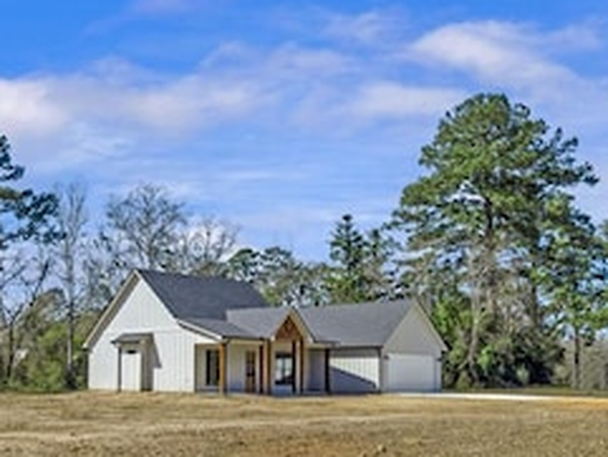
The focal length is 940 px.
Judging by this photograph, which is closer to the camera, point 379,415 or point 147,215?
point 379,415

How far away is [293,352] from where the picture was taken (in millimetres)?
35547

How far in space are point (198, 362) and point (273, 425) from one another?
15339mm

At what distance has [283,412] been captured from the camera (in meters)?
22.2

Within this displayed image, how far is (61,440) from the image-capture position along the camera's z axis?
1361 cm

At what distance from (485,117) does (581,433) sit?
31.7m

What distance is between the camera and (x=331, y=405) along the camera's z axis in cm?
2657

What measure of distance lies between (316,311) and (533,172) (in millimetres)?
12924

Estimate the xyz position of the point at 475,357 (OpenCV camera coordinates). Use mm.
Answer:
(7684, 5931, 43372)

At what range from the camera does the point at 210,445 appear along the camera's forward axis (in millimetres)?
12893

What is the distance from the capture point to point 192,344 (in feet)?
106

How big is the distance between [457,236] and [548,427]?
2958 centimetres

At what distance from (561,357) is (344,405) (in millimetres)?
25147

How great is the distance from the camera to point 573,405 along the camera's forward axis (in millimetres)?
26305

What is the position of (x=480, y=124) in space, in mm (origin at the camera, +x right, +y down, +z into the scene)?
(8035, -4670, 45393)

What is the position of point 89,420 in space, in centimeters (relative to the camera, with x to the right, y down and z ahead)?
(-450, 402, 1903)

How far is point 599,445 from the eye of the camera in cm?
1272

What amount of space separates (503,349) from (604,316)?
523 centimetres

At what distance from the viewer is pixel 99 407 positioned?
23.9 meters
